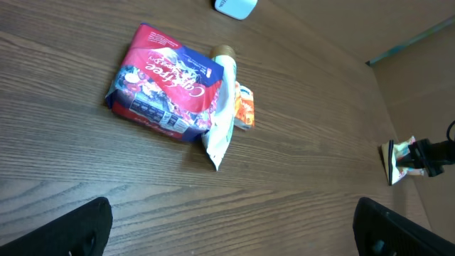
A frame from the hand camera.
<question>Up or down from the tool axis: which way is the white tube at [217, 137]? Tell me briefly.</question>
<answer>You'd move down.</answer>
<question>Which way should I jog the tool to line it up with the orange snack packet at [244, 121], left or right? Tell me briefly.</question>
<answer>Right for the orange snack packet at [244, 121].</answer>
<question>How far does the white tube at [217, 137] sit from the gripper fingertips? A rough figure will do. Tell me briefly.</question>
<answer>23 cm.</answer>
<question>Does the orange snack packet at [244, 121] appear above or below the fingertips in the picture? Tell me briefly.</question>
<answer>The orange snack packet at [244, 121] appears above the fingertips in the picture.</answer>
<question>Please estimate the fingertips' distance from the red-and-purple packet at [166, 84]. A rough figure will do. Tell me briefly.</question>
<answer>The fingertips are 23 cm from the red-and-purple packet at [166, 84].</answer>
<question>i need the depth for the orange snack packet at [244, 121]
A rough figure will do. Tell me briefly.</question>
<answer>Depth: 39 cm.</answer>
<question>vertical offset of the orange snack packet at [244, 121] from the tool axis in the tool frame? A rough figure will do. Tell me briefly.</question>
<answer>It's 9 cm down.</answer>
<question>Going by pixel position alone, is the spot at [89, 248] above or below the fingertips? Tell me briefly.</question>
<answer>In the image, the spot at [89, 248] is below the fingertips.</answer>
